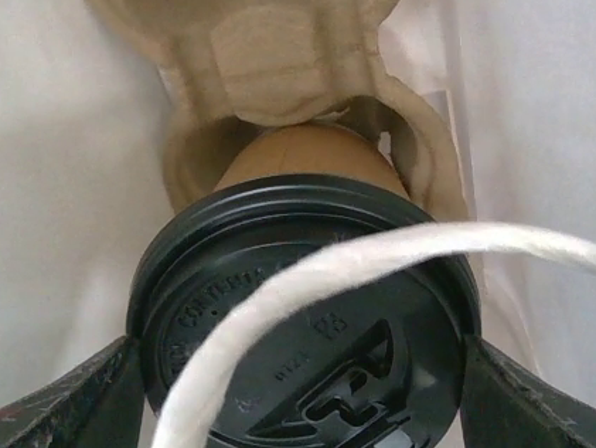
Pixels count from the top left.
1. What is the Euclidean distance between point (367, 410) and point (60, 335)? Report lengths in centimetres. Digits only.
16.8
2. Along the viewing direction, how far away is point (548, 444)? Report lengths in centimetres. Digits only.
8.8
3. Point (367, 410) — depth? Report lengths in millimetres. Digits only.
132
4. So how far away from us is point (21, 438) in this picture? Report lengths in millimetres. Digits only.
84
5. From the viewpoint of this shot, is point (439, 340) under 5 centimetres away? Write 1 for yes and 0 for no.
0
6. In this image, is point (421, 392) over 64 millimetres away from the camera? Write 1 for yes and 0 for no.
1
